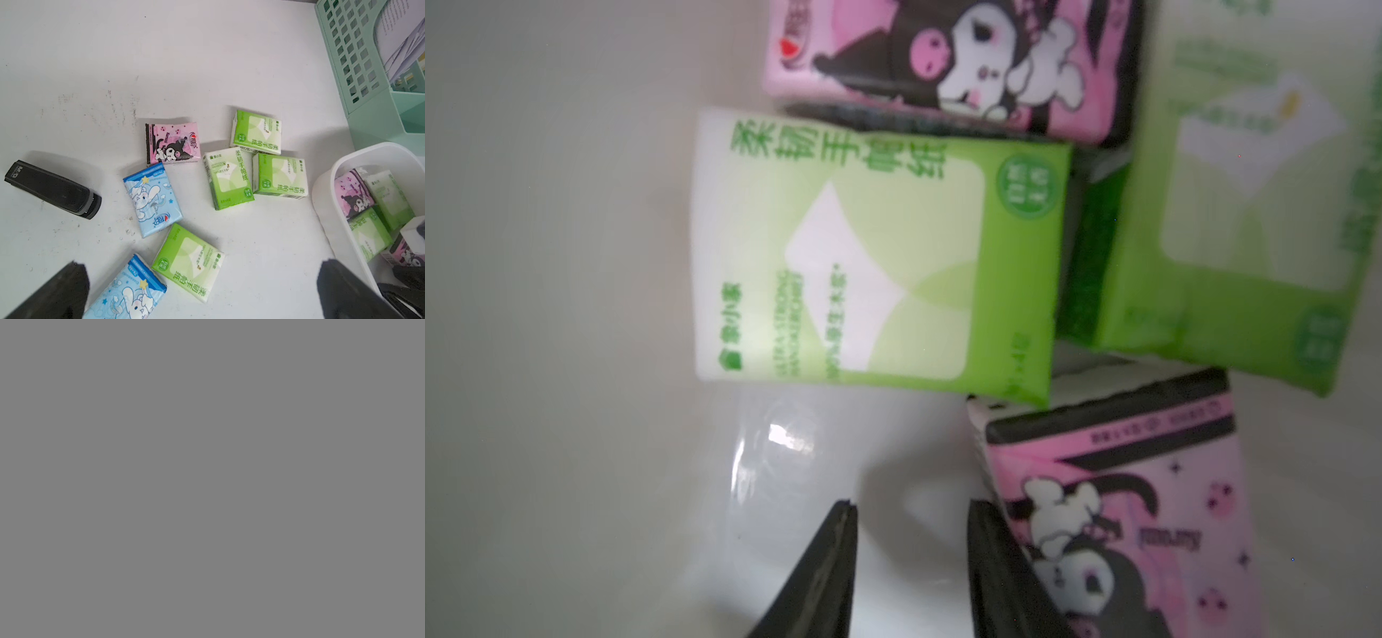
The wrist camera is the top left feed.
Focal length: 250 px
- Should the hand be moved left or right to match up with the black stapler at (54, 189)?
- Left
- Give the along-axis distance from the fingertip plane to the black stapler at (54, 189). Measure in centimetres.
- 15.8 cm
